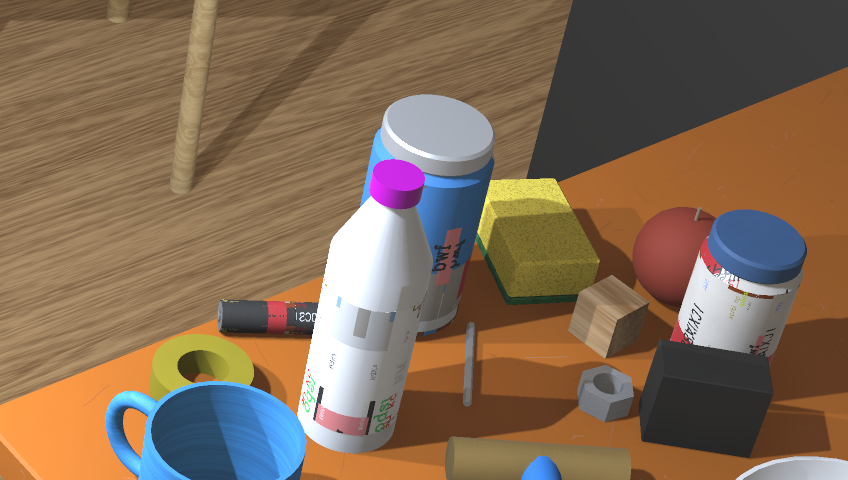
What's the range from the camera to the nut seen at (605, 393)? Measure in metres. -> 1.34
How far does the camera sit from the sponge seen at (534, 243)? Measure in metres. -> 1.42
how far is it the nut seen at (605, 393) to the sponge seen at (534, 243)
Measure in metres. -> 0.13
